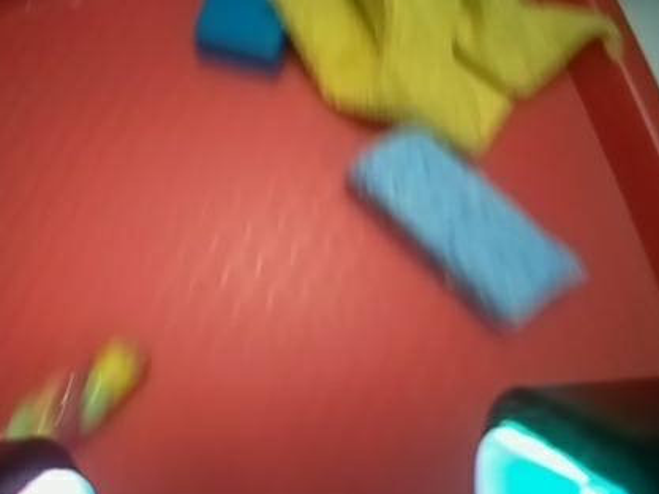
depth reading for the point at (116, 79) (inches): 7.4
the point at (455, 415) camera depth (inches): 6.8
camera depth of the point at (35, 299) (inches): 6.7
